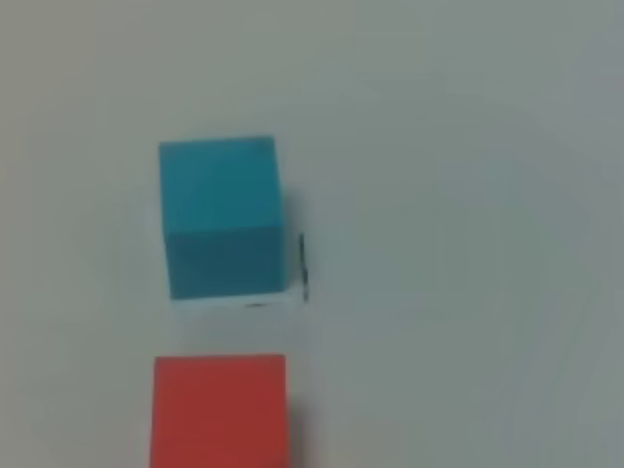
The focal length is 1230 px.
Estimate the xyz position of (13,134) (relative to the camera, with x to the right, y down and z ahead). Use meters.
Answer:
(-0.112, -0.037, 0.472)

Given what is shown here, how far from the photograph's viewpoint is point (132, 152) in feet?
1.54

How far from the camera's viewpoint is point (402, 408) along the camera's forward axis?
0.40 metres

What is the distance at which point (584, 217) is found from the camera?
0.46 metres

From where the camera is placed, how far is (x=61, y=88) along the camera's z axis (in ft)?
1.60

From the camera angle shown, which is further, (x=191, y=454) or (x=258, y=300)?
(x=258, y=300)

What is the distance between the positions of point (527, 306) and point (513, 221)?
0.04 m

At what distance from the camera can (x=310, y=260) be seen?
440 millimetres

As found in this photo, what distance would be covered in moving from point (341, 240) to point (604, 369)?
104 mm

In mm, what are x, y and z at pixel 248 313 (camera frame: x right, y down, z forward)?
(-22, 27, 424)

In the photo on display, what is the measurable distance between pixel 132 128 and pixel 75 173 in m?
0.03

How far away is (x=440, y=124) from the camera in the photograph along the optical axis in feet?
1.59

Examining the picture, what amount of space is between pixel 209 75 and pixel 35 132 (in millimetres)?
72

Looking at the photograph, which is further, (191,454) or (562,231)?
(562,231)

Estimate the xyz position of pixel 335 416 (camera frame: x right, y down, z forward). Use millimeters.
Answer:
(8, 59, 399)

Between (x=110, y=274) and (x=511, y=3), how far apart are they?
219 millimetres

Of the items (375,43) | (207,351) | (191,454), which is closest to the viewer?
(191,454)

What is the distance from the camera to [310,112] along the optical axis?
19.17 inches

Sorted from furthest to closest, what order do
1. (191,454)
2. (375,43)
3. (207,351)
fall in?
1. (375,43)
2. (207,351)
3. (191,454)

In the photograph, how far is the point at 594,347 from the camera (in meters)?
0.42

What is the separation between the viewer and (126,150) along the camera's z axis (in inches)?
18.47

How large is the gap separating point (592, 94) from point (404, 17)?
86 millimetres
